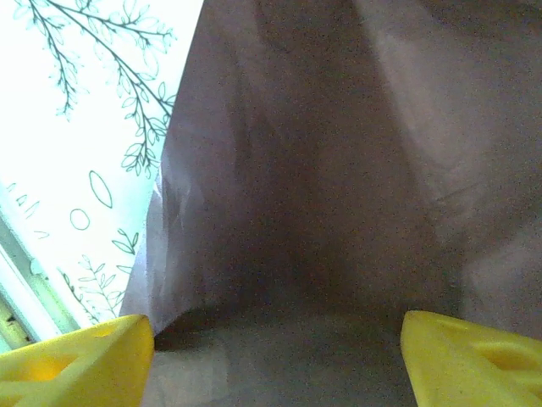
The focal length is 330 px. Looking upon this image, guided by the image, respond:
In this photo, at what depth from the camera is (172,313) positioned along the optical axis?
0.10 metres

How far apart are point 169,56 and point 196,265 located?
5.9 centimetres

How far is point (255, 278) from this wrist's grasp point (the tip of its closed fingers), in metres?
0.02

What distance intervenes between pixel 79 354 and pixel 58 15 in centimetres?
8.4

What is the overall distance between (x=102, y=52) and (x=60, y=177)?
0.04 metres

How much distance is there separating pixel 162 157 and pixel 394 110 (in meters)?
0.07

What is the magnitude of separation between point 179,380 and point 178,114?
8.2 centimetres

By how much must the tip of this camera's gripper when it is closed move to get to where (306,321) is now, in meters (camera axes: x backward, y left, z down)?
(-0.007, -0.009, 0.000)

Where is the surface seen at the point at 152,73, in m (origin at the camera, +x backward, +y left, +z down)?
(-0.088, 0.032, -0.035)

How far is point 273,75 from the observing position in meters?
0.09

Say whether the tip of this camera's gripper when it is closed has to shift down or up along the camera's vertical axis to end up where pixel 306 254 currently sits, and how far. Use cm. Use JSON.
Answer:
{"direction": "up", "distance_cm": 2.0}

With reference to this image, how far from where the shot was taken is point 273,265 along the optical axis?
99 millimetres

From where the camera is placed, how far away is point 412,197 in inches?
3.75

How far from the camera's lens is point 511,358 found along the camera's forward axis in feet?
0.23

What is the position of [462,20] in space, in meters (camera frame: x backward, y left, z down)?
(-0.086, -0.050, -0.048)

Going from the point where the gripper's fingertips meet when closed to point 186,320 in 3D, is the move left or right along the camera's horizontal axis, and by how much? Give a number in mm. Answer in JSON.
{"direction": "left", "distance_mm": 28}

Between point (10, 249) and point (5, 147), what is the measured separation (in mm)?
30

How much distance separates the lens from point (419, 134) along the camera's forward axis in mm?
92

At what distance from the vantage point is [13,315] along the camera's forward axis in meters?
0.10

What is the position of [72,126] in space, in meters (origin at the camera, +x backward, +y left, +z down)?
(-0.091, 0.056, -0.021)

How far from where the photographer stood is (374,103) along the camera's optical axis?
9.1 centimetres

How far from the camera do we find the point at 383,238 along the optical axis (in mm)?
97
